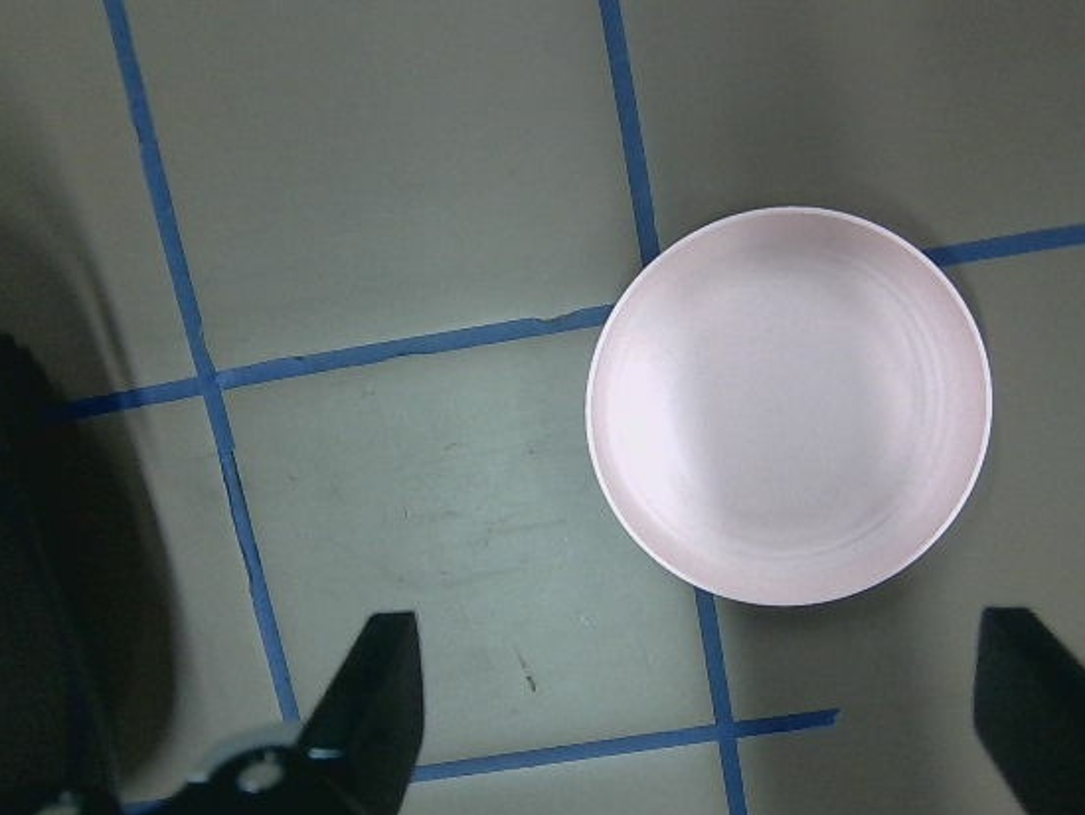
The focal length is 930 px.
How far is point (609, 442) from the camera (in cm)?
46.4
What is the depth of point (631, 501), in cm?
46.8
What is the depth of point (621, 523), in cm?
45.9
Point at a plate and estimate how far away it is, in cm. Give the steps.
Pixel: (787, 410)
Edge pixels: (585, 406), (991, 406)
Apparent size = 991 - 585 = 406 px
Actual size ≈ 19.6 cm
Distance = focal length × actual size / apparent size = 930 × 19.6 / 406 = 44.9 cm
